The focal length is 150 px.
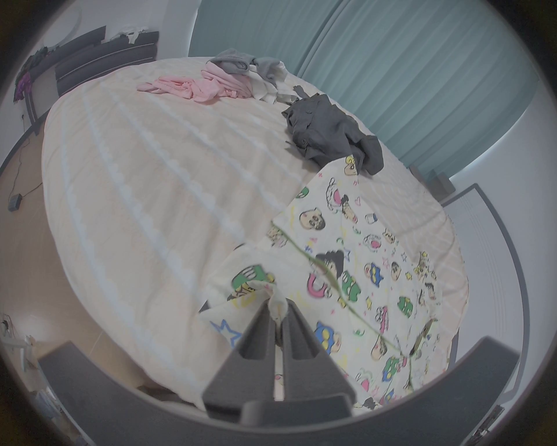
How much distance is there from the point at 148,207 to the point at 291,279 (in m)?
0.192

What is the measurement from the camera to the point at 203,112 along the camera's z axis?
26.1 cm

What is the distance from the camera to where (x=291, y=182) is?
0.258 metres

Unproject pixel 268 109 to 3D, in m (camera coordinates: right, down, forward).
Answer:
(-0.026, -0.333, 0.377)

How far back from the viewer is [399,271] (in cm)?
28.5

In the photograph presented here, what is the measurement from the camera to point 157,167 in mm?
172

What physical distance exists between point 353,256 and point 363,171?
31.7cm

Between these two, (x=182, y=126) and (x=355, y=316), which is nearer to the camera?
(x=355, y=316)

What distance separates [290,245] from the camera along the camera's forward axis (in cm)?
19.4

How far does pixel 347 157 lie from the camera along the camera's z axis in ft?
0.835

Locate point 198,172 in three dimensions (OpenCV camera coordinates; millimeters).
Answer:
(-114, -73, 196)

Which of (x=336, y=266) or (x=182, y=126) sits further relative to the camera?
(x=182, y=126)

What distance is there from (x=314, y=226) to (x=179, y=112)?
352 millimetres

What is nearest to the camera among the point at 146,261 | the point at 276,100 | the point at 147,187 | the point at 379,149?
the point at 146,261

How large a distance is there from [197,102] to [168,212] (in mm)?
302

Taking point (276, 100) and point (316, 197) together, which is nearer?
point (316, 197)

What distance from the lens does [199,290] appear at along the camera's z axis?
13.4cm

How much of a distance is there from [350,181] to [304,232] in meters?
0.167

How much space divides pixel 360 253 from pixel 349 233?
4.2cm

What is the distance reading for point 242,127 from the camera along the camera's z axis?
283 millimetres

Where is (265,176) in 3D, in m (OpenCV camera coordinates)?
(-0.021, -0.076, 0.241)

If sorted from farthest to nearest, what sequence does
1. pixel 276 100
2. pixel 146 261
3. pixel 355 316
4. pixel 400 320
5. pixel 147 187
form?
1. pixel 276 100
2. pixel 400 320
3. pixel 355 316
4. pixel 147 187
5. pixel 146 261

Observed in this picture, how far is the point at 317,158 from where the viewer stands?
0.283 meters
